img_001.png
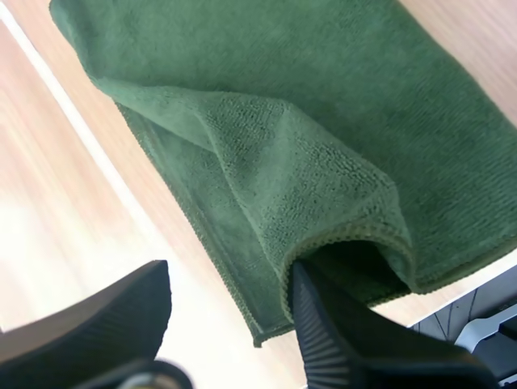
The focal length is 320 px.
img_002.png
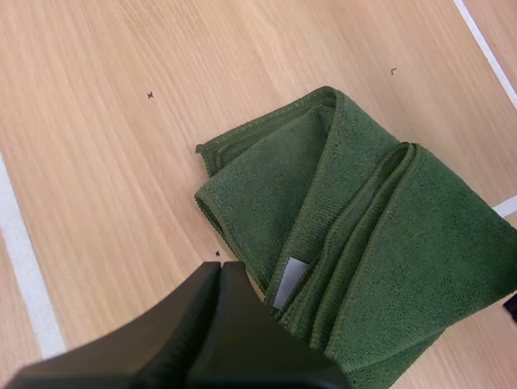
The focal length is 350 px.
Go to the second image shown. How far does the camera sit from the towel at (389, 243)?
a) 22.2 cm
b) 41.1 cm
a) 22.2 cm
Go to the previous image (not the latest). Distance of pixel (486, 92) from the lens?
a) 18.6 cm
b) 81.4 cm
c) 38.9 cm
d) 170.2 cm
a) 18.6 cm
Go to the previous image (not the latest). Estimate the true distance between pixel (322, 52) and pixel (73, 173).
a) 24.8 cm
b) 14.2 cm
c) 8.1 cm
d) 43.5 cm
a) 24.8 cm
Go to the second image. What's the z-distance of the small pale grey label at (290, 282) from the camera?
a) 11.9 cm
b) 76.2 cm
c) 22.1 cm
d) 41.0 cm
c) 22.1 cm
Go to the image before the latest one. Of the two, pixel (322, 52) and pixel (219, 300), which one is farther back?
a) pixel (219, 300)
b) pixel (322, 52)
a) pixel (219, 300)
